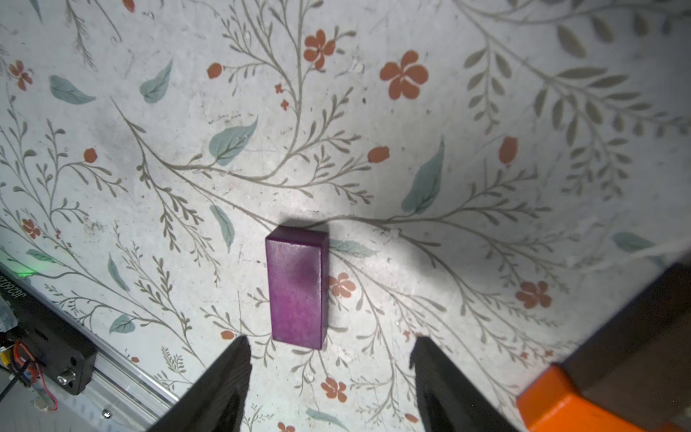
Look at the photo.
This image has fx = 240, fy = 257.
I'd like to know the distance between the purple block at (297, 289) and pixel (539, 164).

0.113 metres

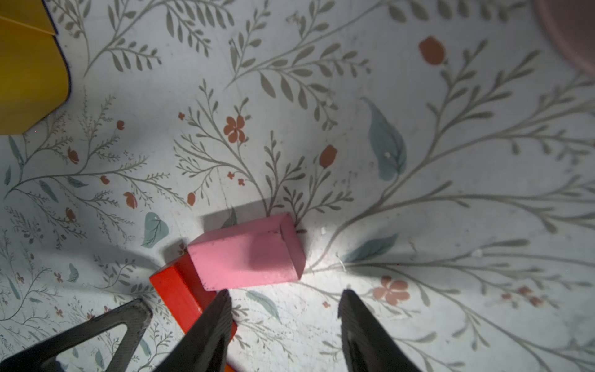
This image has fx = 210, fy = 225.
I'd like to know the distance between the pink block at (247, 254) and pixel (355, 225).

0.054 metres

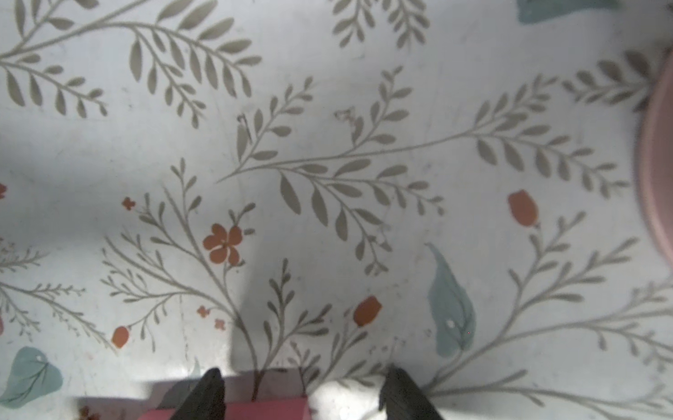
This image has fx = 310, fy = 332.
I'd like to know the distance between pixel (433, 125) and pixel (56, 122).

0.112 metres

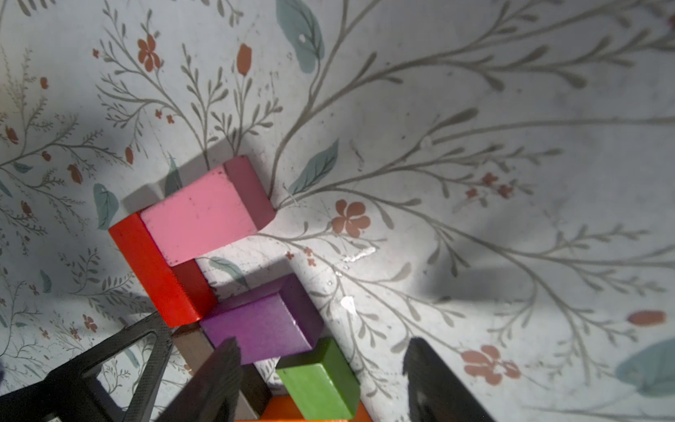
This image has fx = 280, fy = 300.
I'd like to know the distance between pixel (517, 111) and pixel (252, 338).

0.138 metres

